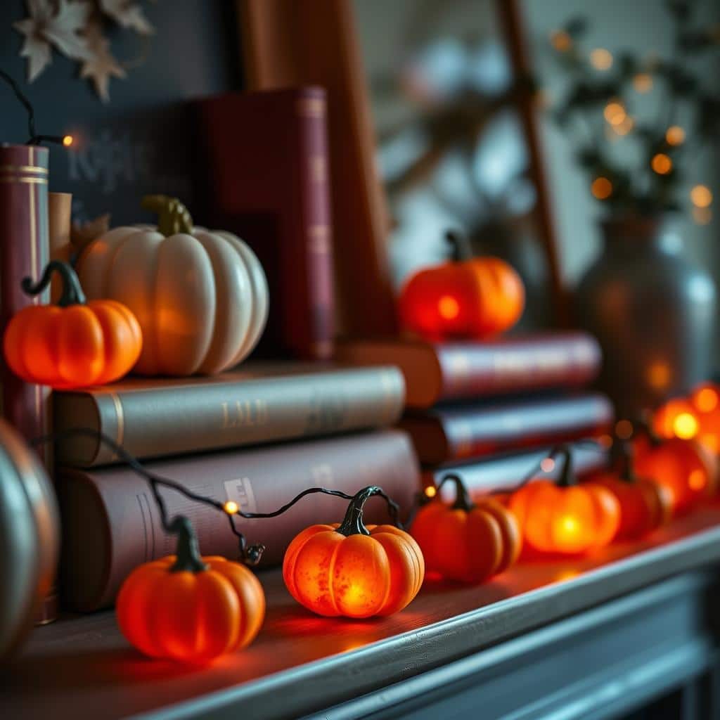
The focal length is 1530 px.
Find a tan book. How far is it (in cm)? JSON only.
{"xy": [227, 411], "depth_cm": 98.1}
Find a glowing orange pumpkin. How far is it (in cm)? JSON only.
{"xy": [190, 605], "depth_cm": 83.5}
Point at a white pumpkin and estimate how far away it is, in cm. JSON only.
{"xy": [181, 291], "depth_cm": 99.0}
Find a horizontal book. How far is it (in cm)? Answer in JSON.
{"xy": [235, 476], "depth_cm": 98.7}
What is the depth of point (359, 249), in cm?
125.0
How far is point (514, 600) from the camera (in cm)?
97.4
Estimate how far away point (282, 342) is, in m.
1.167
